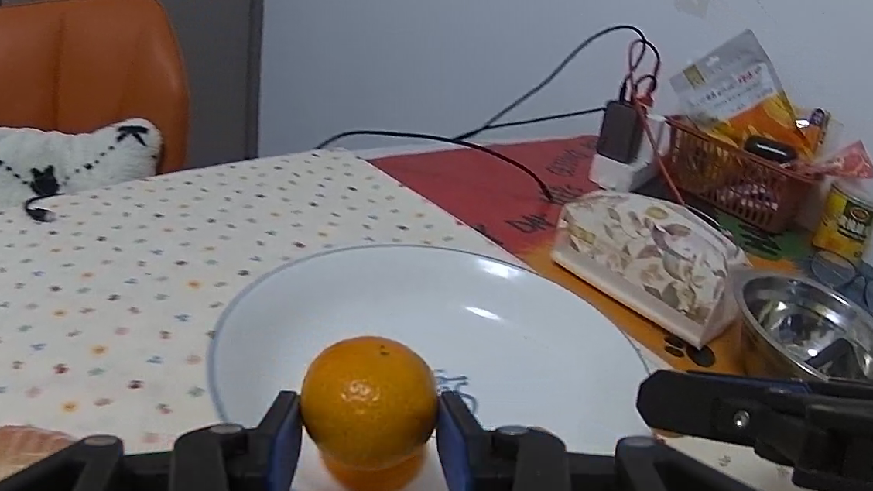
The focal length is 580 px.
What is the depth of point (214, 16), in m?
1.612
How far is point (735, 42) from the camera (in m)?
0.590
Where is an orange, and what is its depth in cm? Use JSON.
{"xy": [368, 392], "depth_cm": 13.6}
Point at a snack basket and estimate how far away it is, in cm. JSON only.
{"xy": [746, 185], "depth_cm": 57.8}
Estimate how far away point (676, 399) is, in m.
0.152
